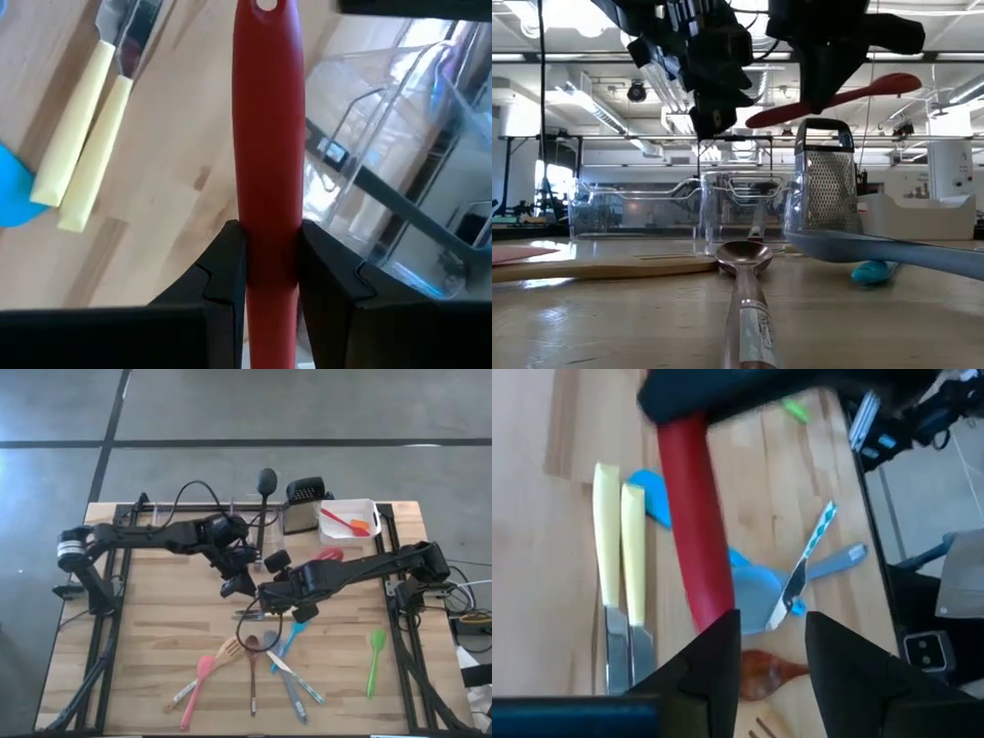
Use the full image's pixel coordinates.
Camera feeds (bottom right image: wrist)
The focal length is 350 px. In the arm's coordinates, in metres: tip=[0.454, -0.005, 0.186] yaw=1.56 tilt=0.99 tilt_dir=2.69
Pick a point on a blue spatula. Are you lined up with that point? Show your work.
Blue spatula: pixel (756, 587)
Going straight down, the gripper lands at: (621, 696)
Offset right in the image ≈ 0.096 m
Offset up in the image ≈ 0.097 m
Image right, in the arm's axes = (cos(yaw), sin(yaw)) = (cos(1.56), sin(1.56)) = (0.011, 1.000)
Image up, in the arm's axes = (-sin(yaw), cos(yaw)) = (-1.000, 0.011)
Move = offset right × image right + offset up × image up = 0.096 × (0.011, 1.000) + 0.097 × (-1.000, 0.011) = (-0.096, 0.097) m
Target = tip + move = (0.454, -0.005) + (-0.096, 0.097) = (0.358, 0.092) m
Distance to move = √((-0.096)² + 0.097²) = 0.136 m
Lined up (within 0.02 m)? 0.136 ≥ 0.02, so no
